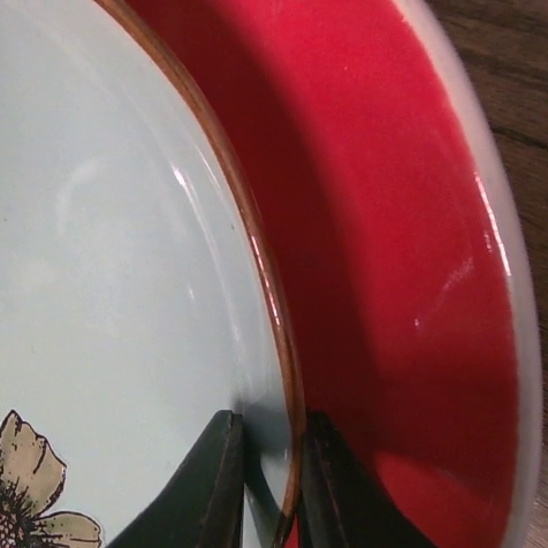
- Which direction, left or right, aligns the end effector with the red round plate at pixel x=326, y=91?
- Right for the red round plate at pixel x=326, y=91.
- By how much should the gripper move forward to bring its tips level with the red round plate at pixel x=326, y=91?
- 2.5 centimetres forward.
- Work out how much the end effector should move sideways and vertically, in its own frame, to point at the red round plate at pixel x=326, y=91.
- Move 1.1 centimetres right and 6.7 centimetres up.
